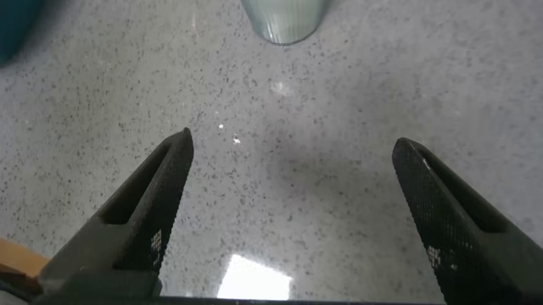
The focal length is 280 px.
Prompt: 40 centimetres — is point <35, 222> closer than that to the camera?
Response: yes

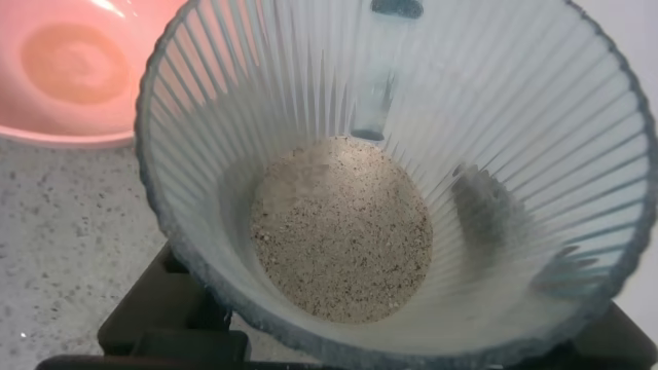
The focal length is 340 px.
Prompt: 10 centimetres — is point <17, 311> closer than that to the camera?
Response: no

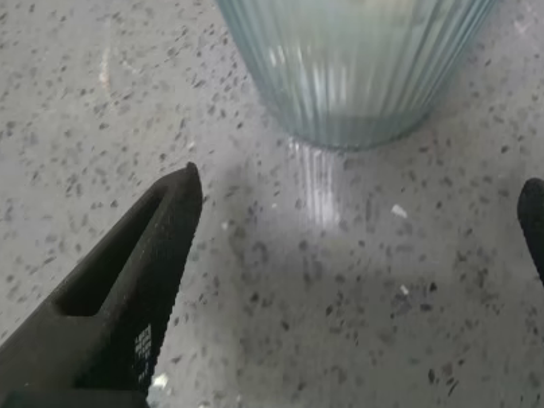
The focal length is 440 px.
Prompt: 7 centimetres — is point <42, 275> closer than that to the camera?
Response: no

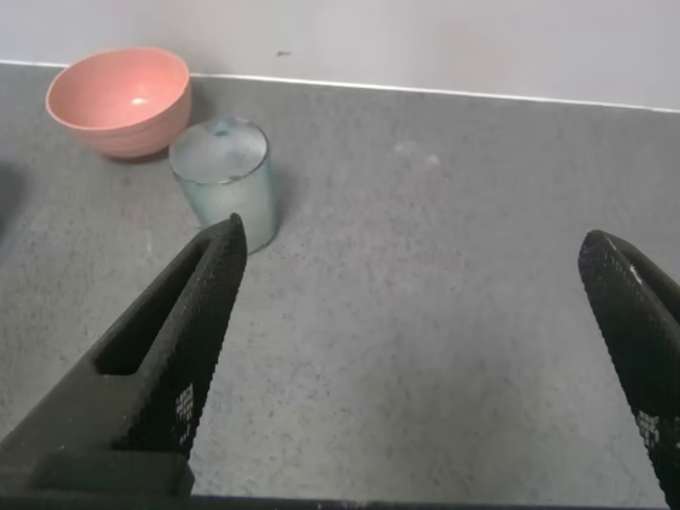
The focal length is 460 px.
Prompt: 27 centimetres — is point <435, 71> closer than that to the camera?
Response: no

